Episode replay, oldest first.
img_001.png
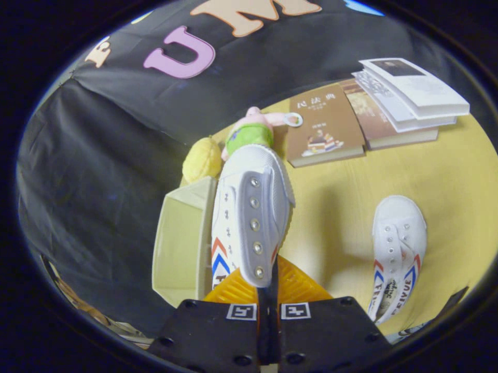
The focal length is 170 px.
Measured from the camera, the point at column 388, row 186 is 226 mm away.
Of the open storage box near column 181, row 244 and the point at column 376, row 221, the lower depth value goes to the point at column 376, row 221.
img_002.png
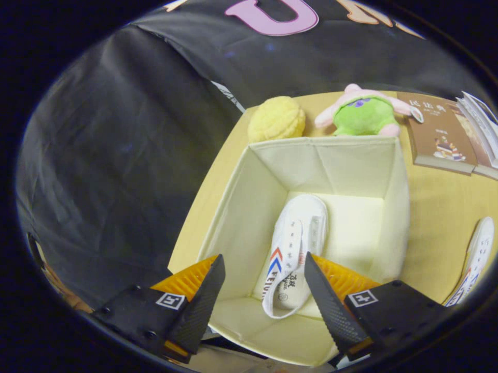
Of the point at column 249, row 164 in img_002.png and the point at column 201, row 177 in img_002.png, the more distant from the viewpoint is the point at column 201, row 177 in img_002.png.
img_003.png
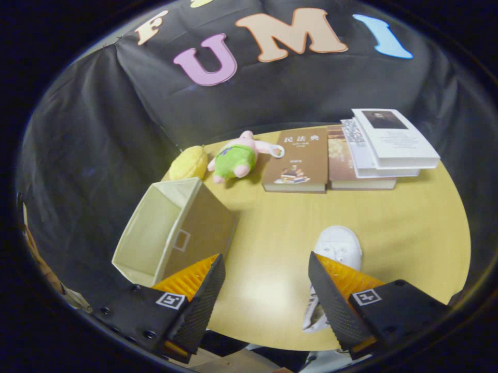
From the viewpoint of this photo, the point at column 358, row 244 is 236 mm away.
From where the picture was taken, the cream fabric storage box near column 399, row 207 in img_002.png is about 111 mm away.
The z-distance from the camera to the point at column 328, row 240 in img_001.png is 268 mm.
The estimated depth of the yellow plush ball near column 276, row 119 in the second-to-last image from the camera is 374 mm.
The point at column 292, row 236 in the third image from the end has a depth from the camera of 323 mm.
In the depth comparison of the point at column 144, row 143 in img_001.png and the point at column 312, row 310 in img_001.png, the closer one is the point at column 312, row 310 in img_001.png.
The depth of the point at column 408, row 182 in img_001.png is 201 mm.
